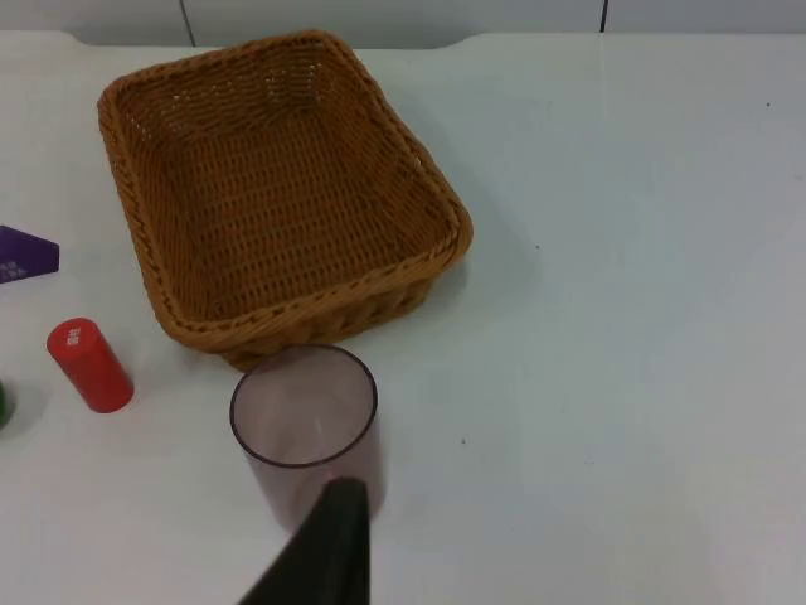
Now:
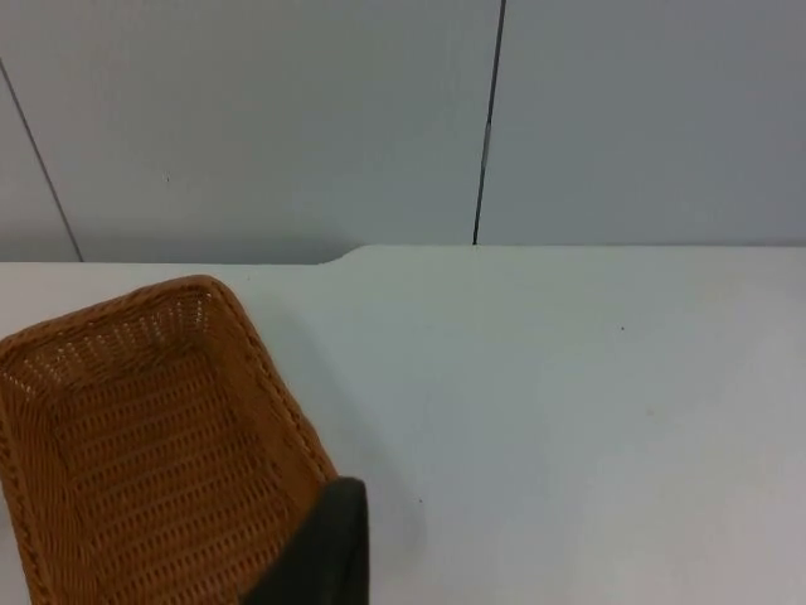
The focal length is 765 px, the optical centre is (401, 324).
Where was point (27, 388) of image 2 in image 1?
[142, 130]
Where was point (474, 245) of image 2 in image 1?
[601, 32]
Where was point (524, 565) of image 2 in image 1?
[651, 300]
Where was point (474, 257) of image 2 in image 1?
[602, 45]
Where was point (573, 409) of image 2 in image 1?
[710, 170]
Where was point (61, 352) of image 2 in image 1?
[175, 99]
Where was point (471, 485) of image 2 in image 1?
[593, 233]
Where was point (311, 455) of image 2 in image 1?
[426, 168]
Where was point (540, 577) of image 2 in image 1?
[669, 311]
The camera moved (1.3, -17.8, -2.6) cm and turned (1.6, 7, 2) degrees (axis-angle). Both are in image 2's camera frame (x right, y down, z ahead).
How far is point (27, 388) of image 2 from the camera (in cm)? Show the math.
Match in image 1: (142, 130)
Lens distortion: small
Without the rotation = (142, 130) rotated by (-1.6, -7, -2) degrees = (28, 154)
Parallax in y = 154 - 388 = -234 px
Pixels from centre = 154 - 324 = -170 px
Depth = (focal length × move down - pixels from centre × move ahead) / parallax = (765 × (-17.8) - (-170) × (-2.6)) / (-234) = (-13617 - 442) / (-234) = -14059 / (-234) = 60.1 cm
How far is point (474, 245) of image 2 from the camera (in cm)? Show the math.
Match in image 1: (601, 32)
Lens distortion: small
Without the rotation = (601, 32) rotated by (-1.6, -7, -2) degrees = (493, 58)
Parallax in y = 58 - 245 = -187 px
Pixels from centre = 58 - 324 = -266 px
Depth = (focal length × move down - pixels from centre × move ahead) / parallax = (765 × (-17.8) - (-266) × (-2.6)) / (-187) = (-13617 - 691.6) / (-187) = -14308.6 / (-187) = 76.5 cm
